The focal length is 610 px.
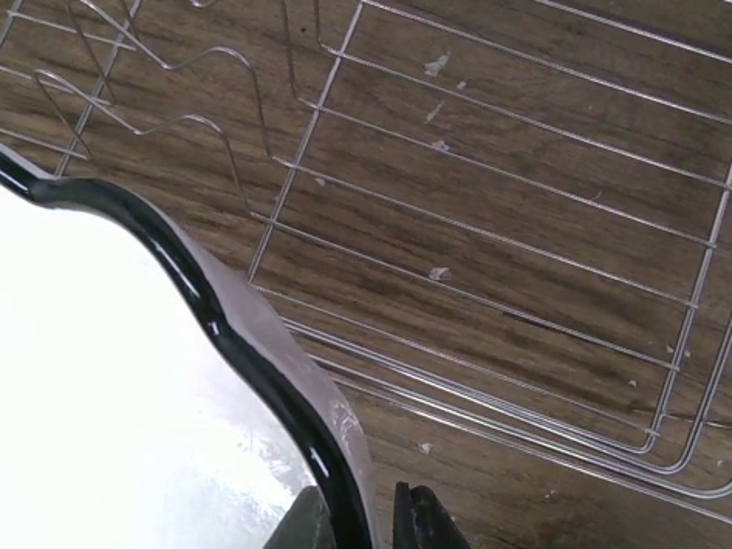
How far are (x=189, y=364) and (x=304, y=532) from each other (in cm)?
4.7

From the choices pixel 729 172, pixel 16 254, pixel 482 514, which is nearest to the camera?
pixel 16 254

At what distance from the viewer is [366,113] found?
1.051 ft

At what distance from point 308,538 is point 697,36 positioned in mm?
346

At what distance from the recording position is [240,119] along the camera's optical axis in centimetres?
32.2

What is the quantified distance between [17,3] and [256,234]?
0.192 metres

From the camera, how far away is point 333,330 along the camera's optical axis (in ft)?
0.983

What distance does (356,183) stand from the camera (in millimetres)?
313

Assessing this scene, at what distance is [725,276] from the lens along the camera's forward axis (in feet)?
0.979

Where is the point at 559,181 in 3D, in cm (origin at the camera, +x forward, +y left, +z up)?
(31.0, -9.8, 4.7)

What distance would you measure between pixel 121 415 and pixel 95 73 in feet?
0.899

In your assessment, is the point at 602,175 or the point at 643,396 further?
the point at 602,175

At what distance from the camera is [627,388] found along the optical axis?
0.289 metres

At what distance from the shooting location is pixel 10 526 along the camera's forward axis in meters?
0.119

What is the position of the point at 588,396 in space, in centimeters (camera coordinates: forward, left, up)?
(28.9, -10.7, -5.9)

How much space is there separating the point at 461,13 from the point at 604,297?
168mm

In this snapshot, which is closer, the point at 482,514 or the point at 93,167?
the point at 482,514

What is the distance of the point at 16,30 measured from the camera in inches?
13.23

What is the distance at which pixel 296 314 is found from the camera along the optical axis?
0.302 metres

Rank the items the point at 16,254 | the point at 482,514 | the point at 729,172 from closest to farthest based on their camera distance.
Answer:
1. the point at 16,254
2. the point at 482,514
3. the point at 729,172

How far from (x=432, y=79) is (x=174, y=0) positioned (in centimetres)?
15.0

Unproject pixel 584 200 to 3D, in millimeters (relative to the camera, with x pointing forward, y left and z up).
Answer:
(306, -109, 37)

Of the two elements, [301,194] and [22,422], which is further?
[301,194]
